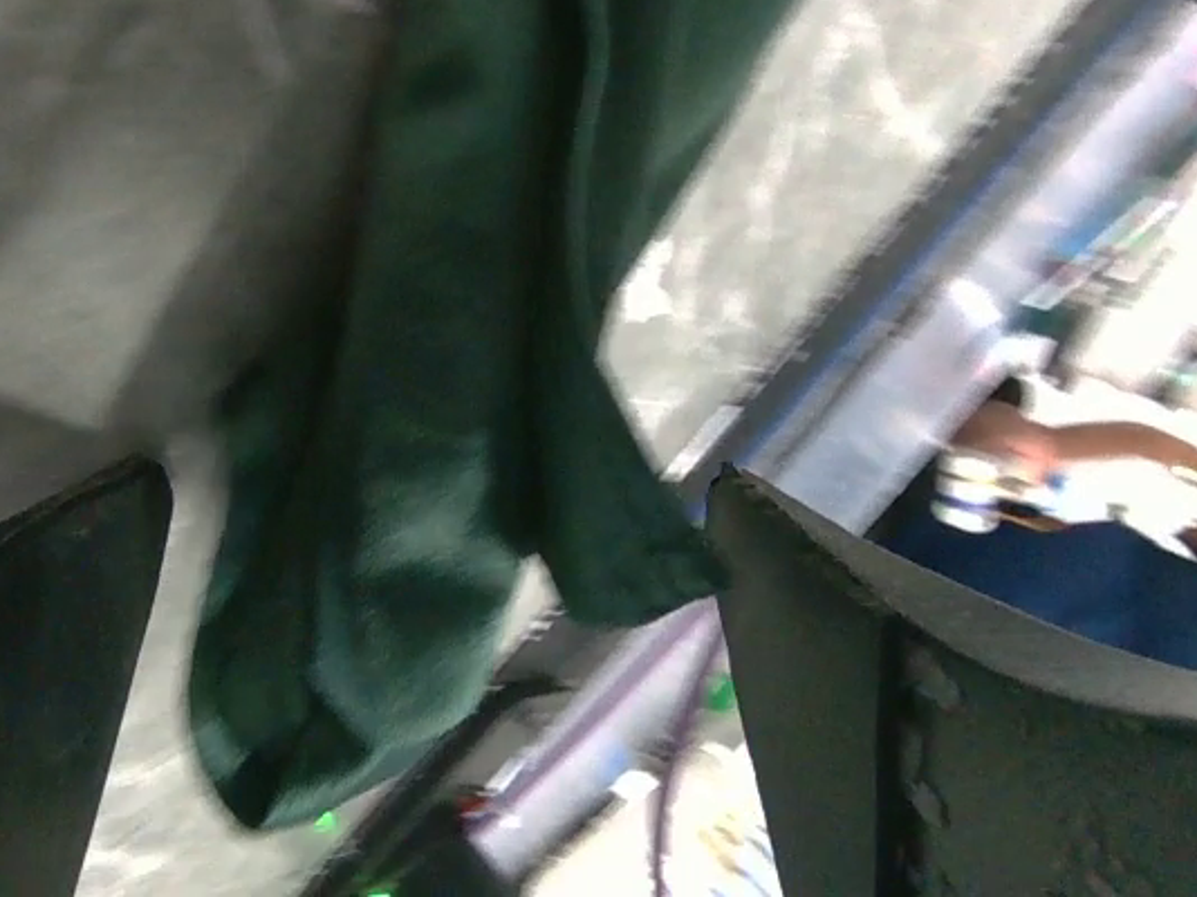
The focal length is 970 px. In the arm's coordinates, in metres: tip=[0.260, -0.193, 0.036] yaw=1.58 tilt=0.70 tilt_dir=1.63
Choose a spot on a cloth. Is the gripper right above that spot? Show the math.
Cloth: at (438, 458)
Spot straight below the gripper: (433, 478)
Offset right in the picture: about -0.004 m
Offset up in the picture: about 0.014 m
Picture right, in the arm's axes = (cos(yaw), sin(yaw)) = (cos(1.58), sin(1.58)) = (-0.009, 1.000)
Picture up, in the arm's axes = (-sin(yaw), cos(yaw)) = (-1.000, -0.009)
Move = offset right * picture right + offset up * picture up = -0.004 * (-0.009, 1.000) + 0.014 * (-1.000, -0.009) = (-0.014, -0.004) m
Target = tip + move = (0.260, -0.193) + (-0.014, -0.004) = (0.246, -0.197) m
Length of the move = sqrt((-0.014)^2 + (-0.004)^2) = 0.015 m
Lined up (within 0.02 m)? 0.015 < 0.02, so yes
